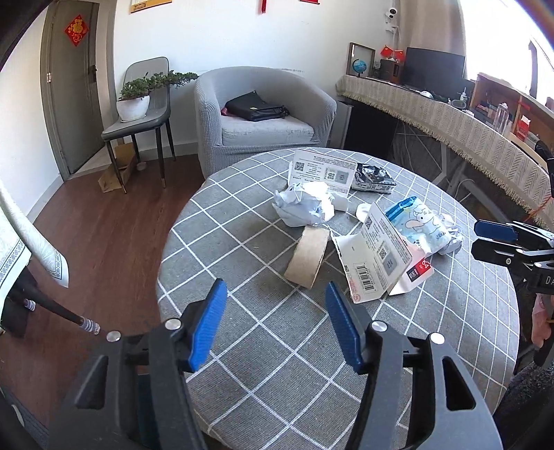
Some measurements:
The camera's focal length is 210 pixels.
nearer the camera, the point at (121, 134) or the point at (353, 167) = the point at (353, 167)
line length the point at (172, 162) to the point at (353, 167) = 1527 mm
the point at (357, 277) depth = 173 mm
